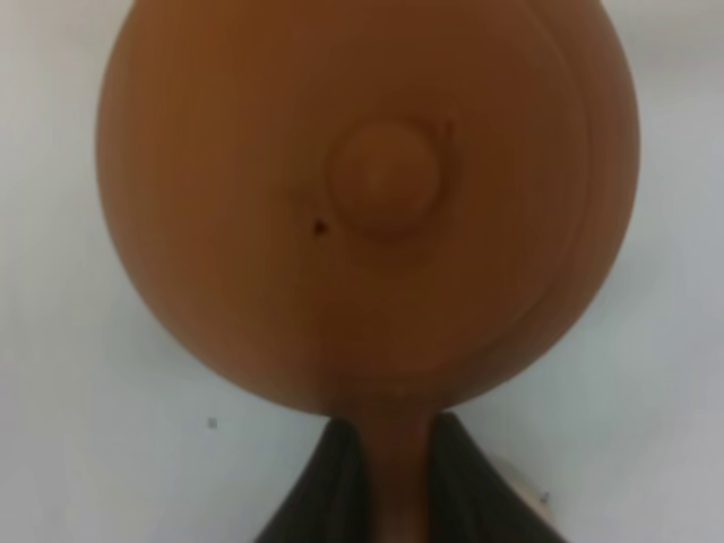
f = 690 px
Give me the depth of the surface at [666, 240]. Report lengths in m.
It's about 0.270m away.
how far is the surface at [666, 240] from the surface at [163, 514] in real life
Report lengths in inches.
8.3in
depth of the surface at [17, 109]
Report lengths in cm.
It's 18.9cm away.
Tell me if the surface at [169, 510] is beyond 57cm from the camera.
no
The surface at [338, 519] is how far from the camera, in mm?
The camera is 84mm from the surface at [338, 519].
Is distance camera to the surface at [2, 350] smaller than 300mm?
yes
